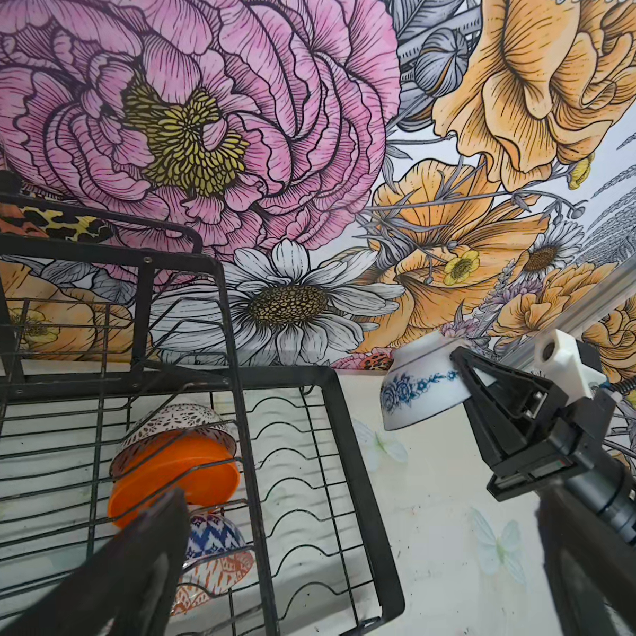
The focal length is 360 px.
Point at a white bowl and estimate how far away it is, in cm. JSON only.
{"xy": [414, 391], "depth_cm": 28.8}
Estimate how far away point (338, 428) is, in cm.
50.8
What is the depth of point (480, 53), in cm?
31.8
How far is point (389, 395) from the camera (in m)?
0.307
